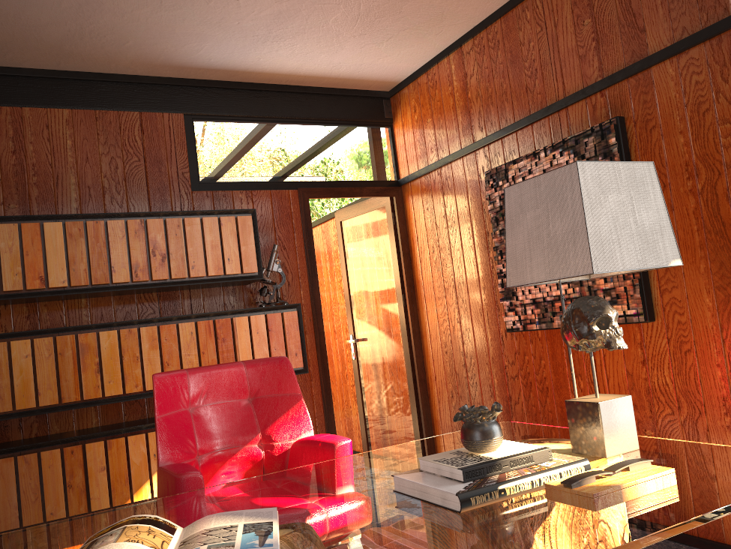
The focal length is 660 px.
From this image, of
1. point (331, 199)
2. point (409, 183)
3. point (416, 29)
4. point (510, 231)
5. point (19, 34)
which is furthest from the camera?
point (331, 199)

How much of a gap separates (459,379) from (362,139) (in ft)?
5.52

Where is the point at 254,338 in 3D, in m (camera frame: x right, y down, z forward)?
(-0.59, 0.34, 3.54)

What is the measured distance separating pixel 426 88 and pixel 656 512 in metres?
3.30

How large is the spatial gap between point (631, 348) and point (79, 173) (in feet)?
9.47

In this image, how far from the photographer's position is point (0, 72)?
3411 millimetres

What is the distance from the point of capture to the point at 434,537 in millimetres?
1231

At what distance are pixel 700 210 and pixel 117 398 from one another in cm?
271

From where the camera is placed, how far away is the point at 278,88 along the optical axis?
13.5 feet

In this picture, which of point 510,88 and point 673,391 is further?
point 510,88

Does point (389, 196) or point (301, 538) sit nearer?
point (301, 538)

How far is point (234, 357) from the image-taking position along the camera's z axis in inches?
137

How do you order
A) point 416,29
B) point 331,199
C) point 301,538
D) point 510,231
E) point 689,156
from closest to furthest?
point 301,538
point 510,231
point 689,156
point 416,29
point 331,199

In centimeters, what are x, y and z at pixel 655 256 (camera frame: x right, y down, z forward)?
(72, -5, 164)

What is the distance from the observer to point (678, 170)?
2.61 meters

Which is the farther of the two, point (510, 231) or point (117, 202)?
point (117, 202)

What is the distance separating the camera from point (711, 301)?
2.52m

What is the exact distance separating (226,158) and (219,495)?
255 cm

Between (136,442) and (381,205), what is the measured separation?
2220mm

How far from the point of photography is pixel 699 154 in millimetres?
2520

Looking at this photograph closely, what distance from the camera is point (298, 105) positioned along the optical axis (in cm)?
418

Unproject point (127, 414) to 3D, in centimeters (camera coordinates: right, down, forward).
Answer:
(-125, 74, 351)

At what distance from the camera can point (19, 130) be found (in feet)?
11.3
